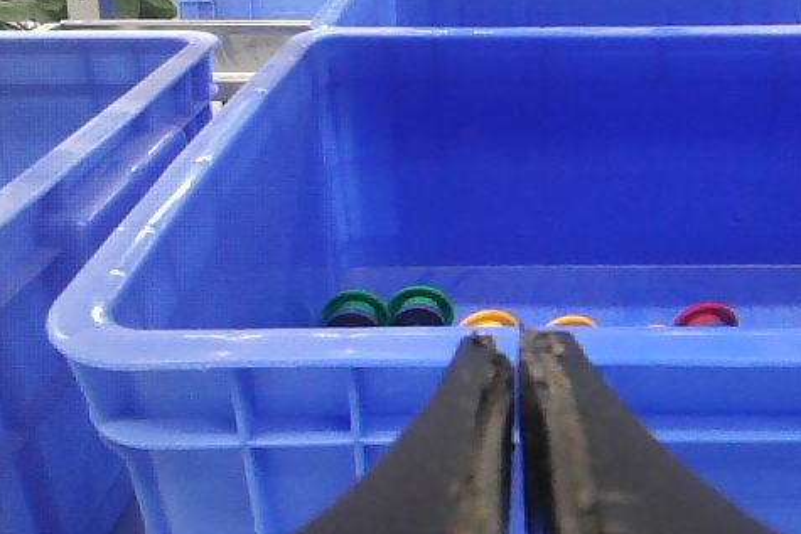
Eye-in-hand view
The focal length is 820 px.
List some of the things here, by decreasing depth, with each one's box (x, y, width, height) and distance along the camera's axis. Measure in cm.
green round cap: [388, 285, 67, 40], 46.4 cm
green round cap: [322, 288, 66, 39], 45.8 cm

